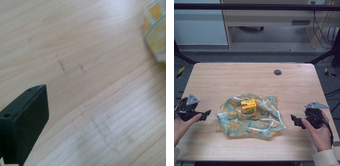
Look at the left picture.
| greater camera distance (the spot at pixel (136, 94), the spot at pixel (114, 47)) | spot at pixel (114, 47) |
| depth to the spot at pixel (70, 36) (mm) | 222 |
| more distant: the spot at pixel (52, 37) or the spot at pixel (16, 102) | spot at pixel (52, 37) |
| depth at the spot at pixel (158, 87) (mm) | 159 |
| the spot at pixel (52, 37) to the spot at pixel (70, 36) dist (mm) | 29 |
